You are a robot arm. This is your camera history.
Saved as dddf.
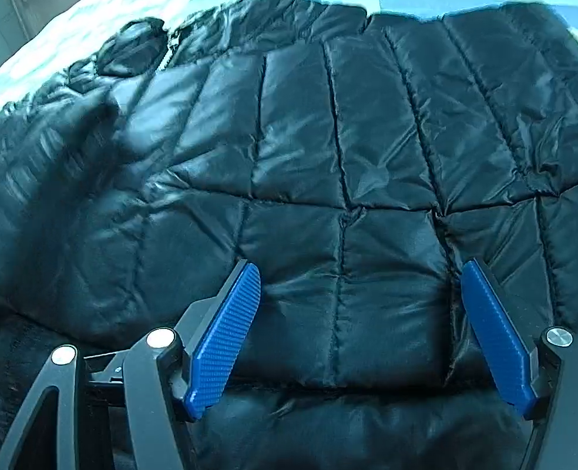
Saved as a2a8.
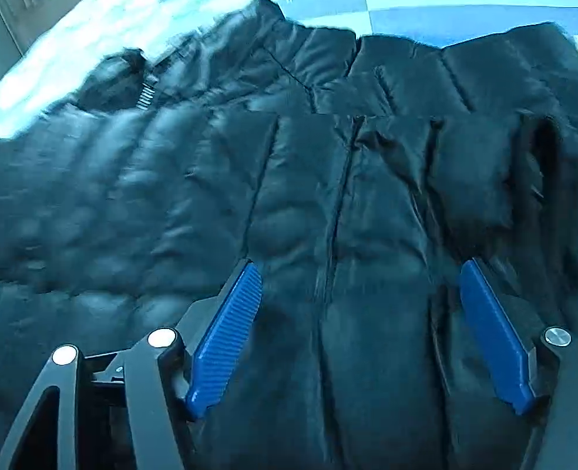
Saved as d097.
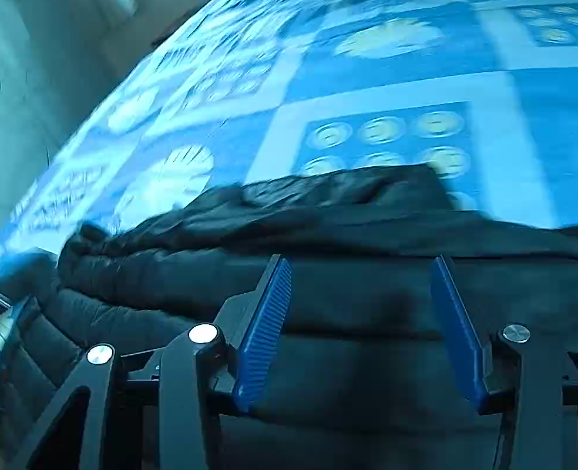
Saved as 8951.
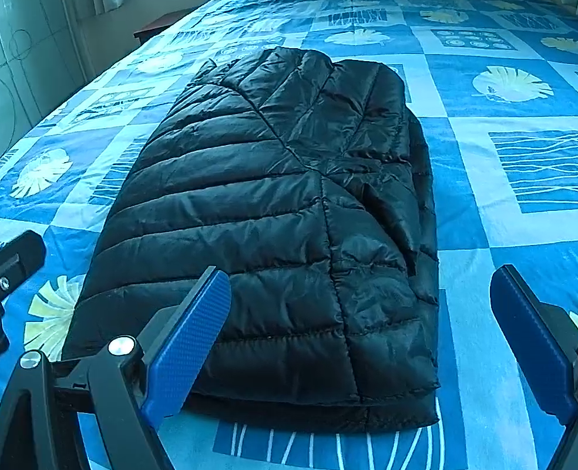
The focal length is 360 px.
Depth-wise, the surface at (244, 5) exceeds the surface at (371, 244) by 969 millimetres.
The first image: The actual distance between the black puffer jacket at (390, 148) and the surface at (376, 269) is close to 55 millimetres.
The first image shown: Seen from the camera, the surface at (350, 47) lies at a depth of 188 millimetres.
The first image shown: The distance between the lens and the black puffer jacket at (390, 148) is 140 millimetres.
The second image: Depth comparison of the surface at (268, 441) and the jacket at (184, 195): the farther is the jacket at (184, 195).
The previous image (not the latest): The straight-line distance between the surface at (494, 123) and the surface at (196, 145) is 320 millimetres.
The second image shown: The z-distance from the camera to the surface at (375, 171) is 137 millimetres.
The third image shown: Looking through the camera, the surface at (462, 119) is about 261 millimetres away.
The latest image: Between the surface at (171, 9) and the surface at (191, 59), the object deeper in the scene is the surface at (171, 9).
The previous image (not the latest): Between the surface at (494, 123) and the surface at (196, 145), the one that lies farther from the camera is the surface at (196, 145).
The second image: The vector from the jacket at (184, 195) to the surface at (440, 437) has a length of 136 millimetres.
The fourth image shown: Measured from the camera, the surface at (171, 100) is 583 millimetres away.
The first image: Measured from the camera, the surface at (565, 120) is 112 millimetres away.
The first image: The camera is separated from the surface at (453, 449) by 82 millimetres.
